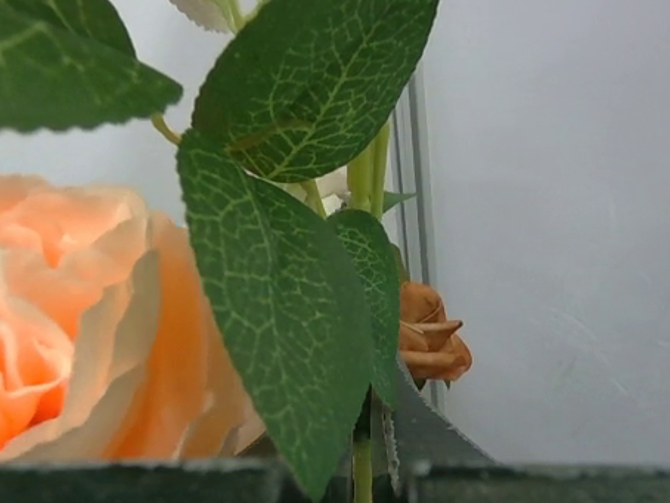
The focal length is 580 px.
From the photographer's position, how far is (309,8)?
0.084 metres

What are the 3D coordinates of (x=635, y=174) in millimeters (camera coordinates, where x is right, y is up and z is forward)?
(206, 53, 383)

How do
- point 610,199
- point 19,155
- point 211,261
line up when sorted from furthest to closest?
point 19,155 > point 610,199 > point 211,261

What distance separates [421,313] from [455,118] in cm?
34.7

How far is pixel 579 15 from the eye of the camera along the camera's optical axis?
400 millimetres

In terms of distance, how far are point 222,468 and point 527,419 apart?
0.577 m

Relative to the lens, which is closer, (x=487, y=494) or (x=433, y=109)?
(x=487, y=494)

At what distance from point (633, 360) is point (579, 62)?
0.736 feet

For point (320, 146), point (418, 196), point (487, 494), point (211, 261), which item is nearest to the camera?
point (487, 494)

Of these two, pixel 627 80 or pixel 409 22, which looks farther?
pixel 627 80

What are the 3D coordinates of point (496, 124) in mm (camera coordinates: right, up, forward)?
(142, 111, 501)

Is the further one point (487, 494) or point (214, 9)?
point (214, 9)

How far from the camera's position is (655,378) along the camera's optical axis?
0.403m

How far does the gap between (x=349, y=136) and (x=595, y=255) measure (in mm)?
388

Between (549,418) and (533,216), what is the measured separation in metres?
0.194

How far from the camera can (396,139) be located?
60.9 centimetres

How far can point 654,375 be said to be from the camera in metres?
0.403

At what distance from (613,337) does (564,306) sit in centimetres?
5.2

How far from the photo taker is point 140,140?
51.9cm

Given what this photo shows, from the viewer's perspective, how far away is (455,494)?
0.105 ft

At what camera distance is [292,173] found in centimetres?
9.7

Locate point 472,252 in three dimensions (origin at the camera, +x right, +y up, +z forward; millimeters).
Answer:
(139, -2, 574)

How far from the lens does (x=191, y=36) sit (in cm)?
51.8
